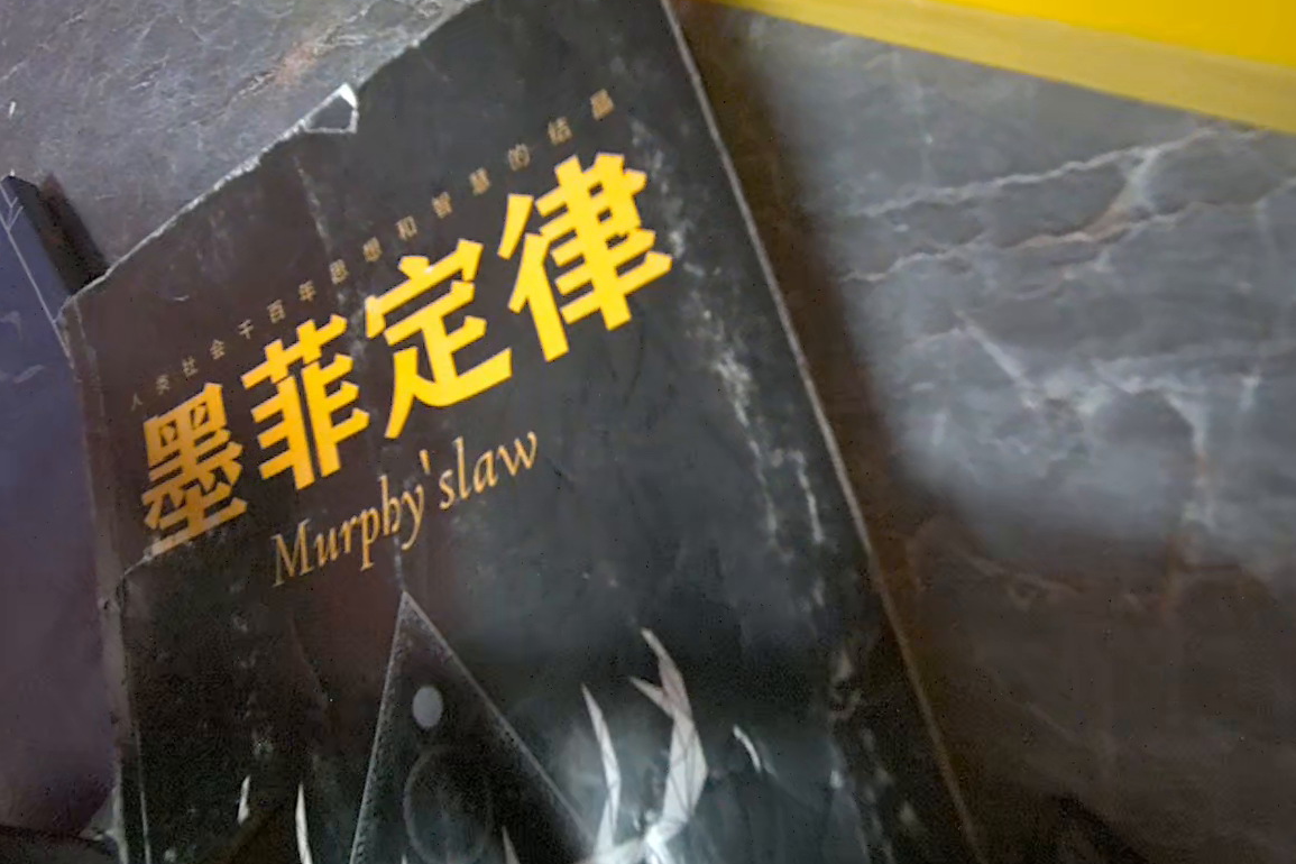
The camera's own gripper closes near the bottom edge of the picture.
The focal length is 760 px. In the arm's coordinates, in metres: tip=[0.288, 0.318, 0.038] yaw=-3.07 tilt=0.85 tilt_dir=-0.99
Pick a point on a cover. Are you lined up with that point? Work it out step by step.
Cover: at (502, 616)
Going straight down, the gripper lands at: (680, 834)
Error right in the picture ≈ -0.029 m
Error up in the picture ≈ 0.027 m
Picture right, in the arm's axes = (cos(yaw), sin(yaw)) = (cos(-3.07), sin(-3.07)) = (-0.997, -0.072)
Picture up, in the arm's axes = (-sin(yaw), cos(yaw)) = (0.072, -0.997)
Move = error right × picture right + error up × picture up = -0.029 × (-0.997, -0.072) + 0.027 × (0.072, -0.997) = (0.031, -0.025) m
New position = tip + move = (0.288, 0.318) + (0.031, -0.025) = (0.319, 0.293) m
Distance to move = √(0.031² + (-0.025)²) = 0.040 m
Lined up (within 0.02 m)? 0.040 ≥ 0.02, so no
